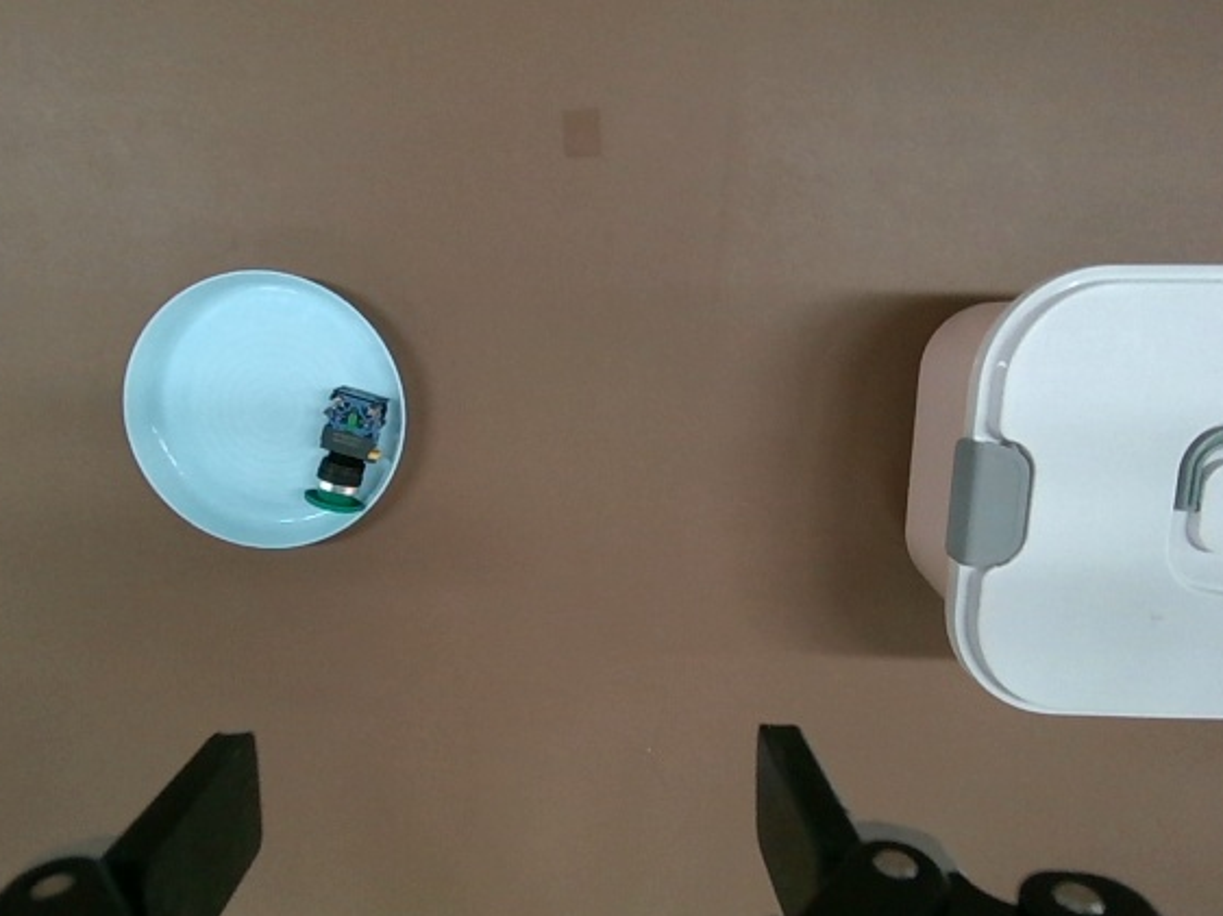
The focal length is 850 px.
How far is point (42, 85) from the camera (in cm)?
53.2
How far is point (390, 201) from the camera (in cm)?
54.4
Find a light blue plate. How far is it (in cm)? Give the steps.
Position in the image: (238, 366)
Endpoints: (125, 409), (403, 409)
Size in the image = 403 - 125 = 278 px
Real size ≈ 18.1 cm
Distance from the camera = focal length * real size / size in the image = 850 * 18.1 / 278 = 55.3 cm
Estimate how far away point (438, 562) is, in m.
0.586
